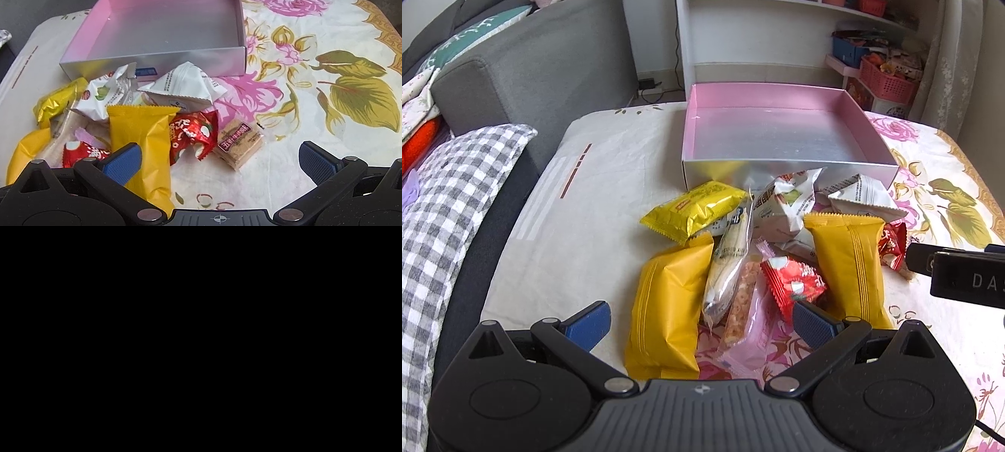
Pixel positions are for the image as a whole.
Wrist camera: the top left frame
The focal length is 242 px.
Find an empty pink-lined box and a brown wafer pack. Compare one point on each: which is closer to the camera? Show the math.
Empty pink-lined box: pixel (168, 27), depth ≈ 37.8 cm
Brown wafer pack: pixel (239, 143), depth ≈ 22.2 cm
Compare the depths: 22.2 < 37.8
Answer: brown wafer pack
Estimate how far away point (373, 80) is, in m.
0.29
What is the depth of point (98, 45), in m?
0.36
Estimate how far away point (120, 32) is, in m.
0.38
